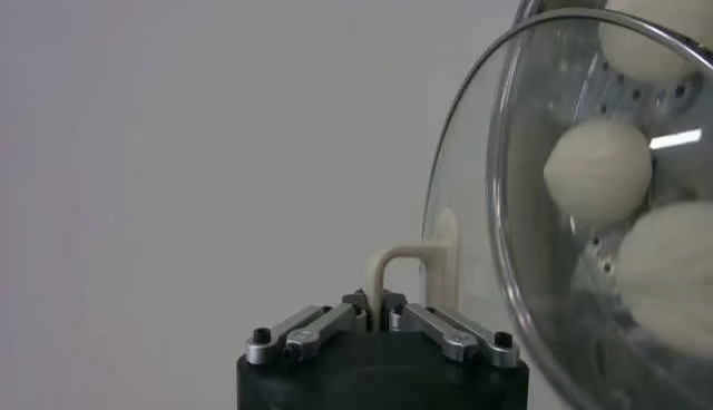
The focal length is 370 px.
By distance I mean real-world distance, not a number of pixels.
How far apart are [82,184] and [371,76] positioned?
443mm

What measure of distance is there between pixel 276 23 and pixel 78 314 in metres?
0.499

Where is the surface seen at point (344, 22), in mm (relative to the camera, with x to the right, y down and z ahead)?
(-20, -271, 539)

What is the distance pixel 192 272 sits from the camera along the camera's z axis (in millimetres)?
517

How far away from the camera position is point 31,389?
49.7cm

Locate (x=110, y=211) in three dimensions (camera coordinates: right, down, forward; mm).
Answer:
(-352, 6, 516)

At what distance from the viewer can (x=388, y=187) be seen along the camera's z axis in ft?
1.755

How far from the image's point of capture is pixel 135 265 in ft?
1.686

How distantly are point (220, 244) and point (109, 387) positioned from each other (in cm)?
24.5

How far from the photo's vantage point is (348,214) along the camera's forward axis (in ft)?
1.739

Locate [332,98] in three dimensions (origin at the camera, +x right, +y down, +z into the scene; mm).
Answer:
(-38, -159, 541)

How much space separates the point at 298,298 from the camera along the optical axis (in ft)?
1.701

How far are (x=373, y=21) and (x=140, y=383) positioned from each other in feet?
2.004

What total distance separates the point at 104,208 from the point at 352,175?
0.357 m

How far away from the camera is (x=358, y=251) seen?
52.6cm

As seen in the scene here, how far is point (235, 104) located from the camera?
53.2 cm

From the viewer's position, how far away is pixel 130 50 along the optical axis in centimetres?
52.7

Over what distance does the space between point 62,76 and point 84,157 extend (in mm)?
122
